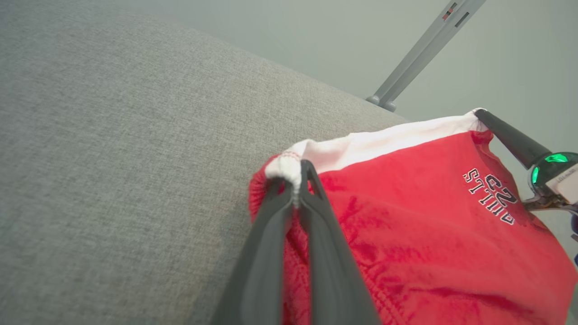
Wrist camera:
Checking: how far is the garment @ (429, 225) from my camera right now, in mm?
149
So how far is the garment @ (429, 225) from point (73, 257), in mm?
195
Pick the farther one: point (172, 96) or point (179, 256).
point (172, 96)
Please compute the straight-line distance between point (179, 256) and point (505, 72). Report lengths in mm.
809
